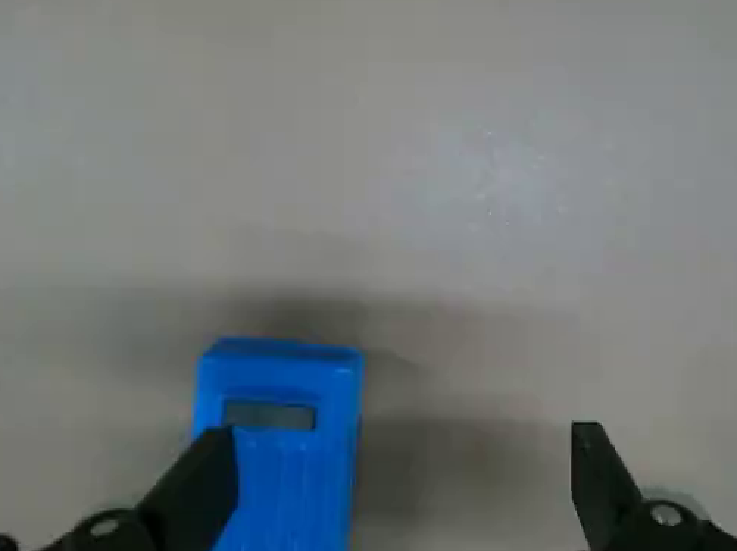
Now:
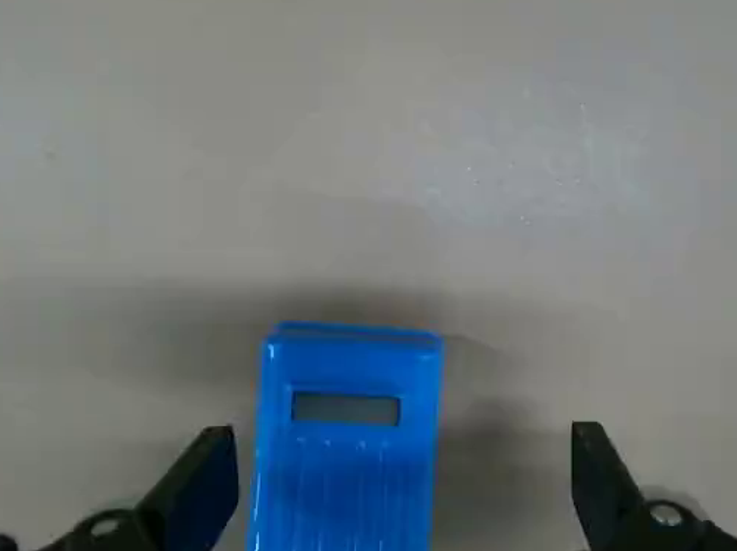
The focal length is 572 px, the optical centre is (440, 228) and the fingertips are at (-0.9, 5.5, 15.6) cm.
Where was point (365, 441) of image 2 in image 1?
[285, 443]
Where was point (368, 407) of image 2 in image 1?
[288, 414]
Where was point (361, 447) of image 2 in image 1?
[282, 448]
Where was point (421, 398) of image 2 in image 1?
[336, 407]
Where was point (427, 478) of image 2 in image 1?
[340, 476]
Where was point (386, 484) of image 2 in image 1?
[303, 480]
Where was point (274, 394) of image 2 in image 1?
[207, 401]
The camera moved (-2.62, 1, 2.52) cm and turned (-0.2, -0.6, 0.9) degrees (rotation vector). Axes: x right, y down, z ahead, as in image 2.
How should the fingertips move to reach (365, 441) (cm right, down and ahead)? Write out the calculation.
Same point in image 1: (285, 443)
Lens distortion: small
With the camera's turn undone = (285, 443) rotated by (0.2, 0.6, -0.9) degrees = (295, 442)
Parallax in x = 295 - 365 = -70 px
Pixels from centre = 295 - 440 = -145 px
Depth = (focal length * move right - pixels from centre * move ahead) / parallax = (572 * (-2.62) - (-145) * 2.52) / (-70) = (-1498.64 - (-365.4)) / (-70) = -1133.24 / (-70) = 16.2 cm
Right of the camera = (x - centre x) * depth / focal length = (365 - 440) * 16.2 / 572 = -2.1 cm
Down from the camera = (y - centre y) * depth / focal length = (441 - 228) * 16.2 / 572 = 6.0 cm
Offset = (right, down, depth) - fingertips = (-2.1, 6.0, 16.2) - (-0.9, 5.5, 15.6) = (-1.2, 0.5, 0.6) cm
Between the fingers? maybe
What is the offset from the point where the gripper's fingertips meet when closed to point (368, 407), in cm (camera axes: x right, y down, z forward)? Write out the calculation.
Same point in image 1: (288, 414)
Lens distortion: small
With the camera's turn undone = (288, 414) rotated by (0.2, 0.6, -0.9) degrees = (297, 414)
Parallax in x = 297 - 368 = -71 px
Pixels from centre = 297 - 440 = -143 px
Depth = (focal length * move right - pixels from centre * move ahead) / parallax = (572 * (-2.62) - (-143) * 2.52) / (-71) = (-1498.64 - (-360.36)) / (-71) = -1138.28 / (-71) = 16.0 cm
Right of the camera = (x - centre x) * depth / focal length = (368 - 440) * 16.0 / 572 = -2.0 cm
Down from the camera = (y - centre y) * depth / focal length = (407 - 228) * 16.0 / 572 = 5.0 cm
Offset = (right, down, depth) - fingertips = (-2.0, 5.0, 16.0) - (-0.9, 5.5, 15.6) = (-1.1, -0.5, 0.4) cm
Between the fingers? maybe
